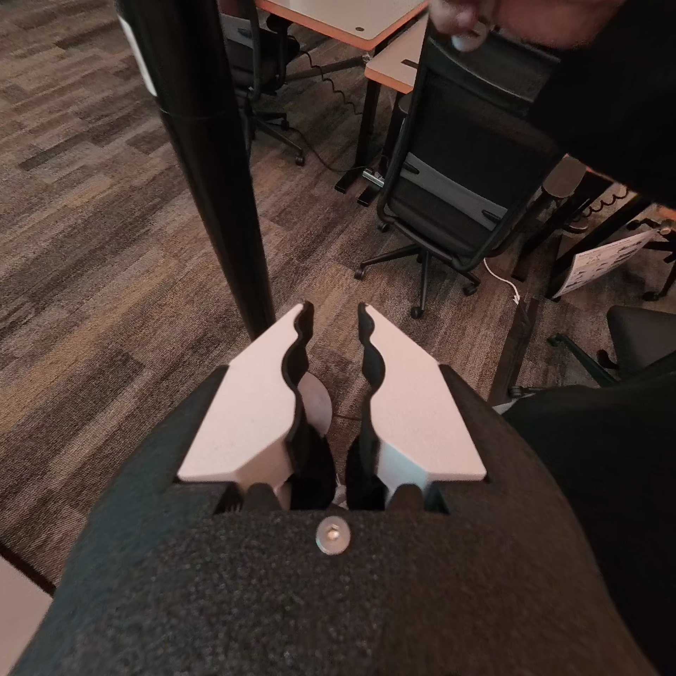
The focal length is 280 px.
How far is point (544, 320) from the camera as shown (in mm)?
1570

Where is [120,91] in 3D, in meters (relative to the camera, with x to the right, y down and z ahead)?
(-1.546, -1.756, 2.020)

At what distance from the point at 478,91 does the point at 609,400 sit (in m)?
0.801

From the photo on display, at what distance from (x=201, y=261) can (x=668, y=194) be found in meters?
1.626

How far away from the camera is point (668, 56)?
0.176 meters

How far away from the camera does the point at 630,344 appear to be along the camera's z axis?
0.975 m

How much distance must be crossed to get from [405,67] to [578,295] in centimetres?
151.8

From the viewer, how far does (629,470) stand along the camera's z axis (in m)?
0.177

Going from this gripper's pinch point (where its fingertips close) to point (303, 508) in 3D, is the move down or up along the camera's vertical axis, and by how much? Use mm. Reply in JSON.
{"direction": "down", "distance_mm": 277}

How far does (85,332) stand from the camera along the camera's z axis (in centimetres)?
126.4

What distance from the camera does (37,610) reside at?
0.810m

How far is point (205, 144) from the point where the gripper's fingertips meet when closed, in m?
0.148

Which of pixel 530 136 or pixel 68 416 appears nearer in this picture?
pixel 530 136

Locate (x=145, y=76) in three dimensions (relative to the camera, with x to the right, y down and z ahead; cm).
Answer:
(-10.8, -14.7, 16.0)

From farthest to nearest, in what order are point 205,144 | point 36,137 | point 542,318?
point 36,137
point 542,318
point 205,144

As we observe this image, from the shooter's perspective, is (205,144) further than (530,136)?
No

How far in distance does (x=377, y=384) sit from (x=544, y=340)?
5.841 feet

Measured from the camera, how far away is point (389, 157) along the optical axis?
5.704 feet

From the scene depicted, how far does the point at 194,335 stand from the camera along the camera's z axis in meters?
1.316

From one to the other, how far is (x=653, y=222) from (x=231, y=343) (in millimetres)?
2768

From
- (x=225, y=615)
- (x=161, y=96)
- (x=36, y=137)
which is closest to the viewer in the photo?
(x=225, y=615)

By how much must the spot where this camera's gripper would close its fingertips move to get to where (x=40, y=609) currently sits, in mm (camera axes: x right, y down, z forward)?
(-858, 798, 666)

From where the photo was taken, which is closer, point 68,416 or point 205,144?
point 205,144

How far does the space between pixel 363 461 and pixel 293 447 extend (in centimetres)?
2.6

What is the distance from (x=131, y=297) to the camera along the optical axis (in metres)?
1.360

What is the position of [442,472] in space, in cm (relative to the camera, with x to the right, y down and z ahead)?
(2.3, 3.0, 6.4)

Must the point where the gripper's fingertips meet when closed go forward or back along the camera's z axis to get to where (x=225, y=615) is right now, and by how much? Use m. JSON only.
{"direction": "back", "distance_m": 0.112}
